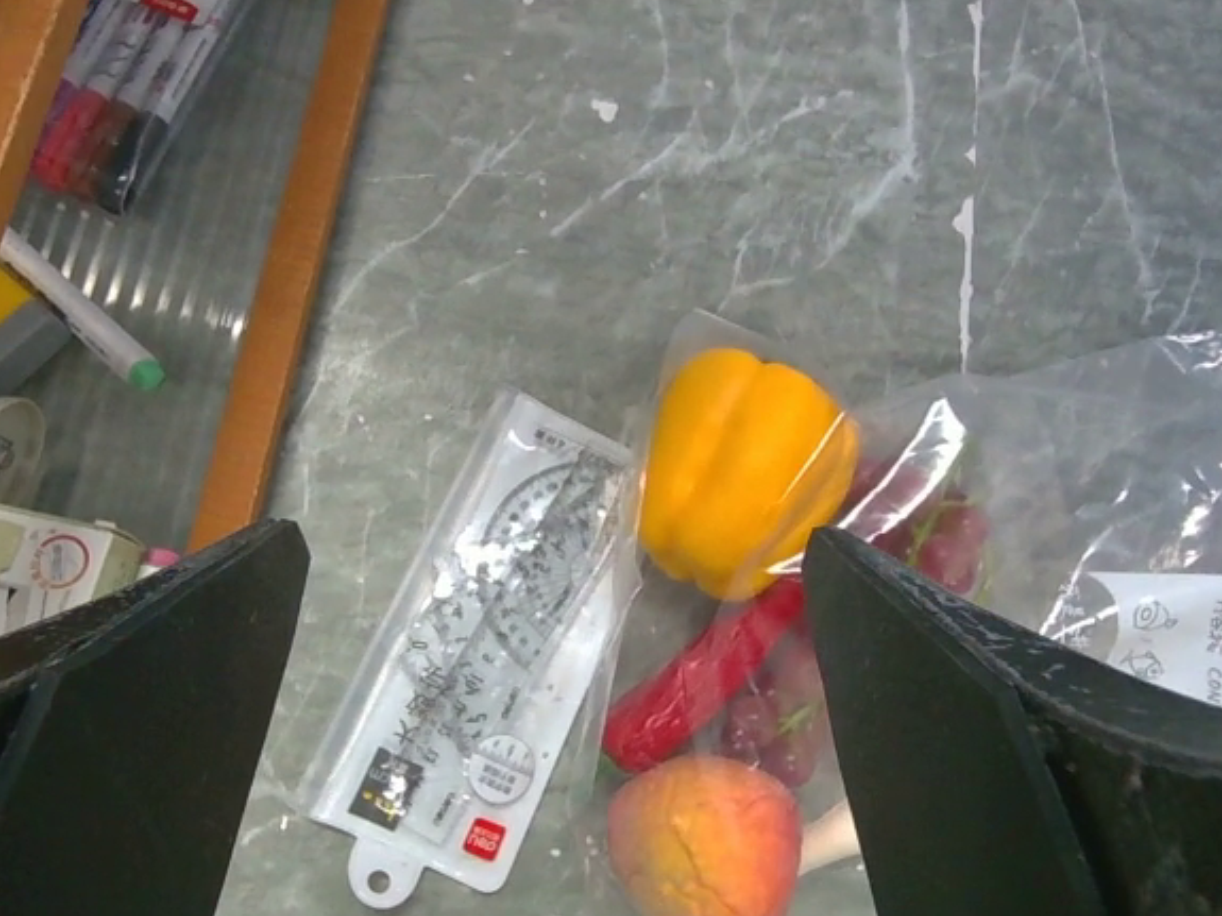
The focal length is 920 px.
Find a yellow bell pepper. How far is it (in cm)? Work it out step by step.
Position in the image: (757, 438)
Endpoints: (703, 590), (781, 365)
Size in pixels = √((781 − 703)² + (590 − 365)²) = 238 px
Physical size ≈ 8.4 cm
Distance = focal length × physical size / size in pixels = 920 × 8.4 / 238 = 32.5 cm
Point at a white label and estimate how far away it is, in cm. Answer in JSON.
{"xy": [1208, 625], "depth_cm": 27.8}
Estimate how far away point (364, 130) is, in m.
0.401
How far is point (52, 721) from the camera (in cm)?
8.0
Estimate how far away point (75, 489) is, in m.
0.342
